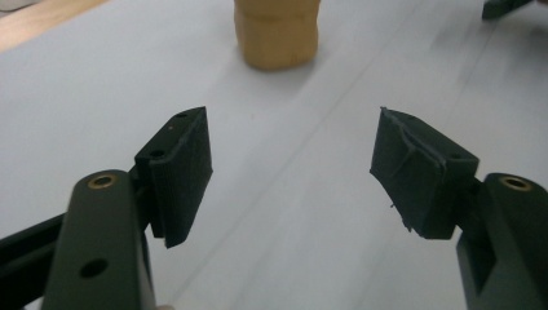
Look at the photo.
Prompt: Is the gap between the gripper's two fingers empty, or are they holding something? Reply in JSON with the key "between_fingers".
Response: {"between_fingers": "empty"}

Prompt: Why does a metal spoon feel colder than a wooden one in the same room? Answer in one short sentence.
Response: Metal conducts heat away from your hand faster than wood does.

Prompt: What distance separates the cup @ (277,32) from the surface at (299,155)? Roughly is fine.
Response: 4 inches

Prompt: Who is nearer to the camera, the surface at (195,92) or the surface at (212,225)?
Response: the surface at (212,225)

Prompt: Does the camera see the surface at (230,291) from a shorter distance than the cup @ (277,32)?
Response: yep

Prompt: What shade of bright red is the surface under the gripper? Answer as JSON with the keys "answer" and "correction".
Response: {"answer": null, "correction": "The surface is not red; it is a pale grey or whitish colour."}

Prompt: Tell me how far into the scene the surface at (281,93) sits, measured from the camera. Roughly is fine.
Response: 10 inches

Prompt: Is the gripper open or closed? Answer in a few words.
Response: It is open.

